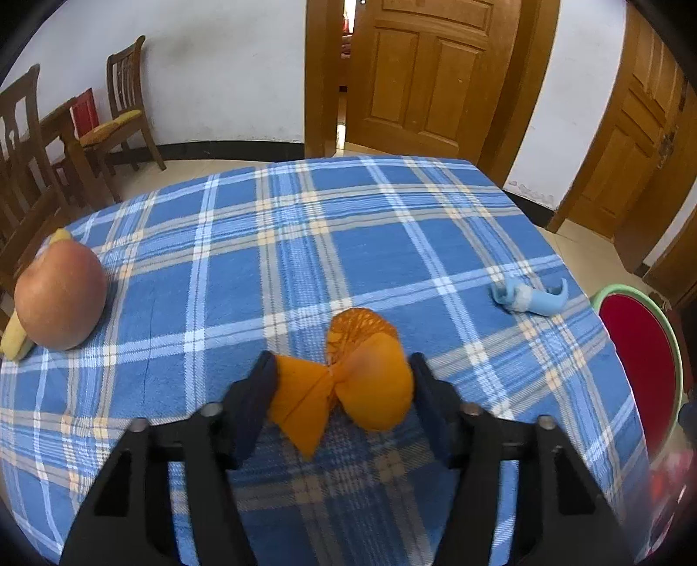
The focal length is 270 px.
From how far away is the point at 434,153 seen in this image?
4.183 feet

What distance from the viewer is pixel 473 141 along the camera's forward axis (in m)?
1.123

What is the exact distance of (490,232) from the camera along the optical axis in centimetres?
19.9

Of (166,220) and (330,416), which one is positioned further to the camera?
(166,220)

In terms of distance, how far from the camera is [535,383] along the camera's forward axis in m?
0.122

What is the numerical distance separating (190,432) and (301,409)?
0.168 feet

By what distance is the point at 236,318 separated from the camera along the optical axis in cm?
13.7

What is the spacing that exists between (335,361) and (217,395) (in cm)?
6.1

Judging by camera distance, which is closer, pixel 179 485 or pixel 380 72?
pixel 179 485

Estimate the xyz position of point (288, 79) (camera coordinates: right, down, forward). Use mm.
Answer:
(-251, -925, 902)

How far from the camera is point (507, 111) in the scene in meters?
0.822

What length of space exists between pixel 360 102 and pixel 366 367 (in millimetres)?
1552

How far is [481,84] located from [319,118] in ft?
2.643

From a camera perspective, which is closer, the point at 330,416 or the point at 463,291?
the point at 330,416

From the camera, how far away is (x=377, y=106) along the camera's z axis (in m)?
1.213

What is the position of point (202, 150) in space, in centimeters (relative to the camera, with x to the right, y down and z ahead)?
(-84.6, -81.8, 127.5)

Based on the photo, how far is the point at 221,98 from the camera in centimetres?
99.9
